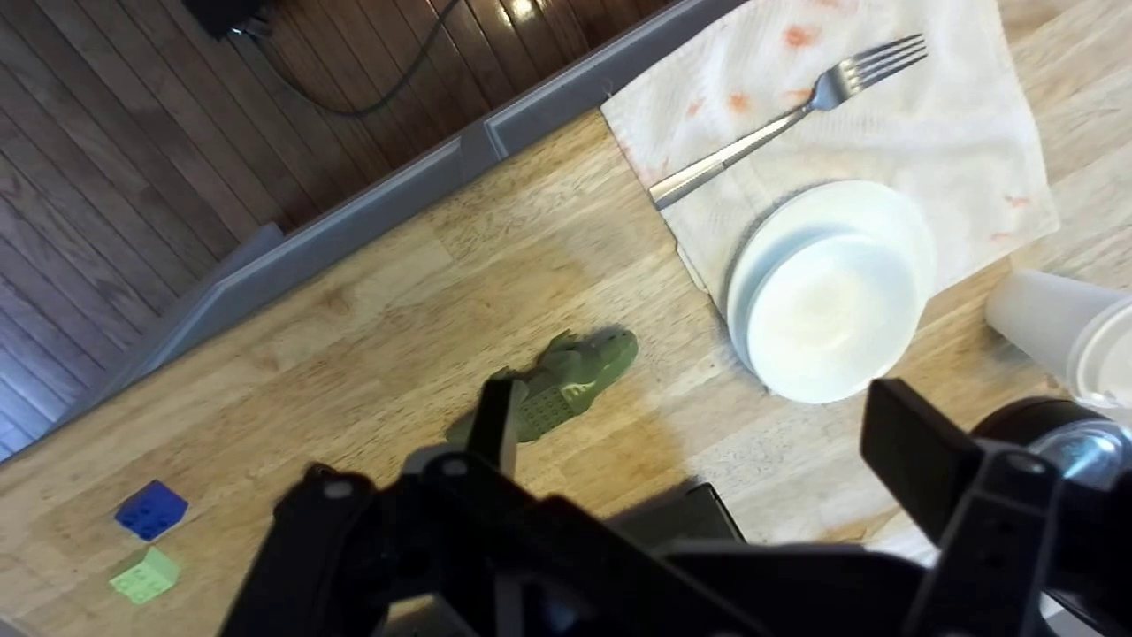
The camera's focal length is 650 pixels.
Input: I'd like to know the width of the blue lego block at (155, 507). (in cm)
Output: 3.6
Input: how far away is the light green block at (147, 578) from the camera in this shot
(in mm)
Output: 508
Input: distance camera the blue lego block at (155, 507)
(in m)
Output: 0.484
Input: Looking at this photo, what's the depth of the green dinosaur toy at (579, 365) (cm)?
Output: 47.2
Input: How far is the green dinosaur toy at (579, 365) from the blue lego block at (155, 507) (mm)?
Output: 334
